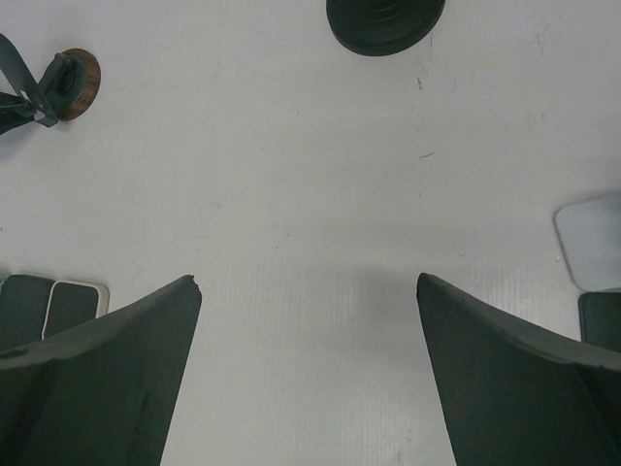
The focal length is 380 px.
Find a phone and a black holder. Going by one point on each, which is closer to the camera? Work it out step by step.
Phone: at (76, 303), depth ≈ 41.4 cm
Black holder: at (374, 28), depth ≈ 34.8 cm
Compare the depths: 34.8 < 41.4
Closer to the camera: black holder
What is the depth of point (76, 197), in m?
0.45
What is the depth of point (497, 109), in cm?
31.9
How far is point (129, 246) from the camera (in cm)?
41.6
